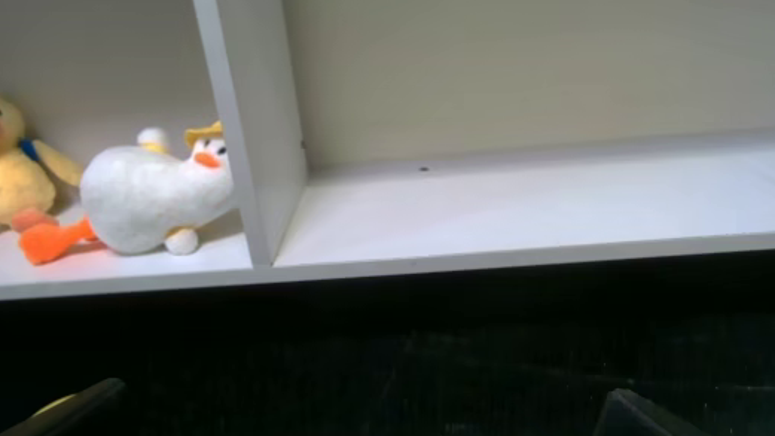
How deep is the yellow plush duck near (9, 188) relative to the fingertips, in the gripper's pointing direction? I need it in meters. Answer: about 0.292 m
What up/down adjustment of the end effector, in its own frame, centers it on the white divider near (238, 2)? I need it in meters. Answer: 0.063 m up
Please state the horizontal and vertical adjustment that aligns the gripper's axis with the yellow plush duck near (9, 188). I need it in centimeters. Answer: 29.9 cm left, 7.5 cm down
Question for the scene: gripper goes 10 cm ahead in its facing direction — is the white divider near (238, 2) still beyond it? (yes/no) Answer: yes
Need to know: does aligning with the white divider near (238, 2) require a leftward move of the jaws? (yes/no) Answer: yes
